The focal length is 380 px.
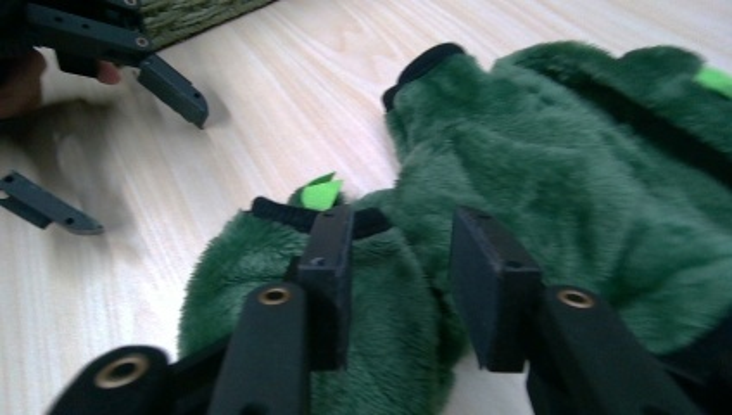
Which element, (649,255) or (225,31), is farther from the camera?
(225,31)

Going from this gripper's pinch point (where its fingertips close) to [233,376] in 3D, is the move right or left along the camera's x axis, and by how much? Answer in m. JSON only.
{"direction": "left", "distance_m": 0.026}

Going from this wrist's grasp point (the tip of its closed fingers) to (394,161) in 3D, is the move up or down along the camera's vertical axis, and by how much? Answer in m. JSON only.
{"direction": "up", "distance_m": 0.030}

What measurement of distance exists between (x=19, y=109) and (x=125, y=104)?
5.2 centimetres

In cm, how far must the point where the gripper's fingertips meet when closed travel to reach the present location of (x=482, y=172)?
5.0

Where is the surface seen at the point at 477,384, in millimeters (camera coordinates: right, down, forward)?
(41, 66, 138)

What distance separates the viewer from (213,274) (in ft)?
0.405

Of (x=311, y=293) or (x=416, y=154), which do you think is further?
(x=416, y=154)

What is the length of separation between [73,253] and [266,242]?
13.3 cm

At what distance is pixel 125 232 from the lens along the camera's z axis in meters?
0.192

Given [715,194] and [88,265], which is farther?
[88,265]

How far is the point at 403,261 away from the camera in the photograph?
0.111m

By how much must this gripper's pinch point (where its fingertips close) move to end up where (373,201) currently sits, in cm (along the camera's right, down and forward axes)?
(-0.5, -0.9, 3.9)

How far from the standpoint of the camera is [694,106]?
0.149 meters

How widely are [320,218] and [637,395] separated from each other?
70 millimetres

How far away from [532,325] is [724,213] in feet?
0.439

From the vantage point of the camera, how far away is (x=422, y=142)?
16.2 centimetres

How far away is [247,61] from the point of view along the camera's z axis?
0.840 feet

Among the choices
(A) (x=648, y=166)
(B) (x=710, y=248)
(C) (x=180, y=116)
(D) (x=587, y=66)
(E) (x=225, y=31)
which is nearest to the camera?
(B) (x=710, y=248)

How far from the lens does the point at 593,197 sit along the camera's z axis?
126mm

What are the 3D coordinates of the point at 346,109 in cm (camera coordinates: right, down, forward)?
(-1.1, -5.7, 22.1)

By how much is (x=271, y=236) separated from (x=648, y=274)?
0.391 ft

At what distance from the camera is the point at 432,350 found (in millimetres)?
101

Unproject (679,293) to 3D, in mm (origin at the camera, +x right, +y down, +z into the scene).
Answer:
(91, 25, 108)

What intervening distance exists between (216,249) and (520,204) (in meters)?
0.108

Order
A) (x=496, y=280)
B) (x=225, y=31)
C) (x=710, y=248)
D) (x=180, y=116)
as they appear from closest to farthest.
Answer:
(x=496, y=280), (x=710, y=248), (x=180, y=116), (x=225, y=31)

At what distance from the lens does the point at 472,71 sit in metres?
0.167
